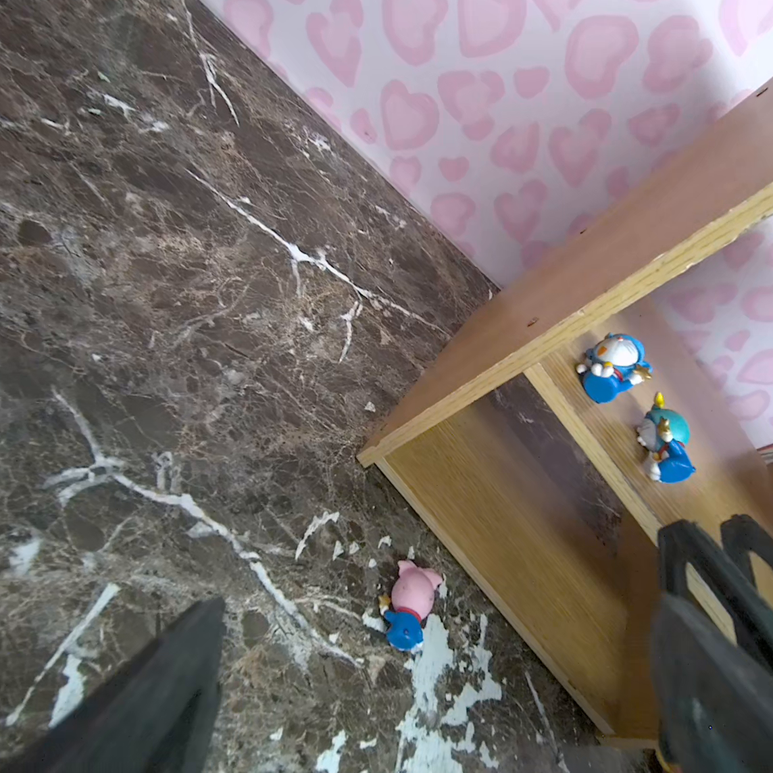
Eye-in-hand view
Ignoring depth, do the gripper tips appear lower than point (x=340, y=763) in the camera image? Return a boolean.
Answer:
False.
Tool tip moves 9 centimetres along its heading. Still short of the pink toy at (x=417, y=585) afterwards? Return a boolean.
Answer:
true
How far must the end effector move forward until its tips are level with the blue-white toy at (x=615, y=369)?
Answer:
17.4 centimetres more.
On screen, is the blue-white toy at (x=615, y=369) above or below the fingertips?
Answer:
The blue-white toy at (x=615, y=369) appears above the fingertips in the picture.
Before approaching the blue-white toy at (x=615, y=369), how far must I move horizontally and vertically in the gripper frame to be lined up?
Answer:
Go 10.2 centimetres right and 3.3 centimetres down.
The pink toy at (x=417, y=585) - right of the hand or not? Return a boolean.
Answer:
false
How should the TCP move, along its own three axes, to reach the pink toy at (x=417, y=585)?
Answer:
Move 1.6 centimetres left, 17.8 centimetres down and 15.2 centimetres forward.
